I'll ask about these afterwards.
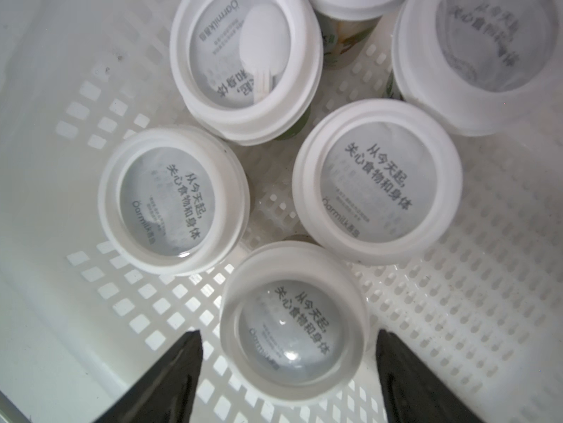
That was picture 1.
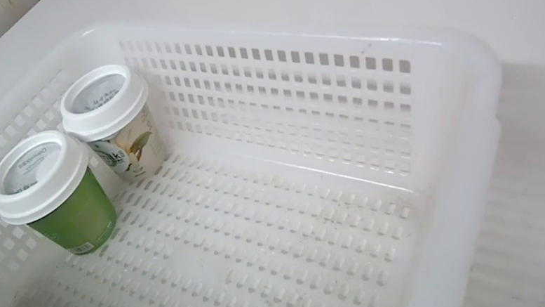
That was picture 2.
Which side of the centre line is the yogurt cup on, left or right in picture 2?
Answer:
left
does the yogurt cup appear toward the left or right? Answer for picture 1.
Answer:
left
